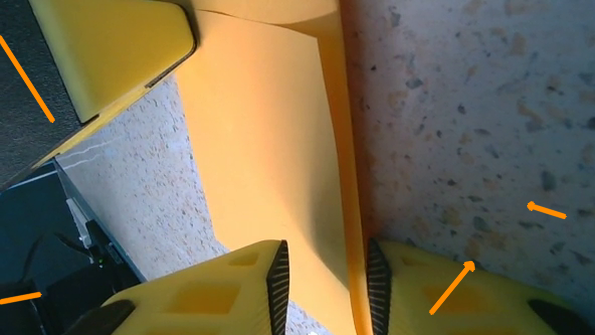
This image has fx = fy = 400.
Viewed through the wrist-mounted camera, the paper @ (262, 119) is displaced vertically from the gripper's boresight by 2.2 cm up.
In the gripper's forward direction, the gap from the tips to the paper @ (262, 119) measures 2.8 cm.
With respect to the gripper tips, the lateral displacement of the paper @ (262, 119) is 1.8 cm left.
